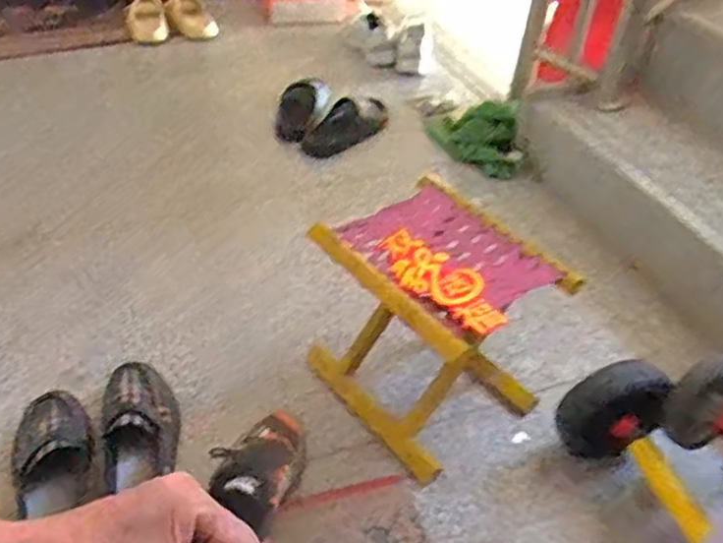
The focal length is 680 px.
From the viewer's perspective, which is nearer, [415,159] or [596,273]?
[596,273]

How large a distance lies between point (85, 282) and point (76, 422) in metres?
0.34

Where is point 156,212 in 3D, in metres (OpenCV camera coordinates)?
(-0.403, -0.115, 1.320)

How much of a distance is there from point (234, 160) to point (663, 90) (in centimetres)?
88.5

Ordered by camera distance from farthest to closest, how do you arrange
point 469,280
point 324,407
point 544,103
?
point 544,103 > point 324,407 > point 469,280

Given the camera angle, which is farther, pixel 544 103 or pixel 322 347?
pixel 544 103

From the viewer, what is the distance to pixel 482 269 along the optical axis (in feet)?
2.82

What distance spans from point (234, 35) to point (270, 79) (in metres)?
0.22

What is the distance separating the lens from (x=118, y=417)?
0.86 meters

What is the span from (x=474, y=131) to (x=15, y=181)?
96.3 cm

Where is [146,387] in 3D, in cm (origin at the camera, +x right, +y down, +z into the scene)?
(-31.2, 16.8, 97.3)

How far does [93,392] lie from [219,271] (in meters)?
0.30

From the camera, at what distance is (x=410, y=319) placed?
80.2 cm

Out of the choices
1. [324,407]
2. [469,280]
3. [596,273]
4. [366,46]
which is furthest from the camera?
[366,46]

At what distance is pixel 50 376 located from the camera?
3.296 feet

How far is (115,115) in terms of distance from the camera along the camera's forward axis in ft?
5.02

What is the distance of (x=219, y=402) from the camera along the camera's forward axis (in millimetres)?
1006

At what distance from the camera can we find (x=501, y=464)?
0.95 meters

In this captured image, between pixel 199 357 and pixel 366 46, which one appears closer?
pixel 199 357

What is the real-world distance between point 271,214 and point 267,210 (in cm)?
1.8

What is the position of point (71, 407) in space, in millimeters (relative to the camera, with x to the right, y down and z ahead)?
(-390, 183, 894)

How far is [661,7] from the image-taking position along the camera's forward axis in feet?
4.30

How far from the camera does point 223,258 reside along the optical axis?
1.22m
